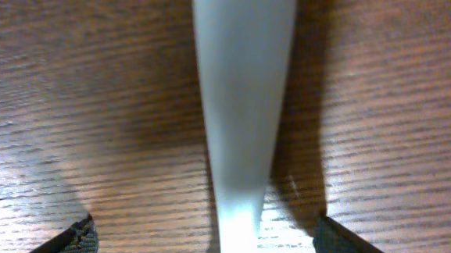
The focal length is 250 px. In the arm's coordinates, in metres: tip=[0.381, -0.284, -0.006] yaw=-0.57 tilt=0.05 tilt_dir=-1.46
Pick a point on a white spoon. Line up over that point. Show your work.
White spoon: at (243, 27)
Spot straight below the gripper: (197, 228)
Offset right in the picture ≈ 0.009 m
Offset up in the picture ≈ 0.071 m
Picture right, in the arm's axes = (cos(yaw), sin(yaw)) = (cos(-0.57), sin(-0.57)) = (0.842, -0.540)
Picture up, in the arm's axes = (-sin(yaw), cos(yaw)) = (0.540, 0.842)
Move = offset right × picture right + offset up × picture up = 0.009 × (0.842, -0.540) + 0.071 × (0.540, 0.842) = (0.046, 0.055) m
Target = tip + move = (0.381, -0.284) + (0.046, 0.055) = (0.427, -0.229) m
Distance to move = √(0.046² + 0.055²) = 0.072 m
Lined up to begin with (within 0.02 m)? 0.072 ≥ 0.02, so no
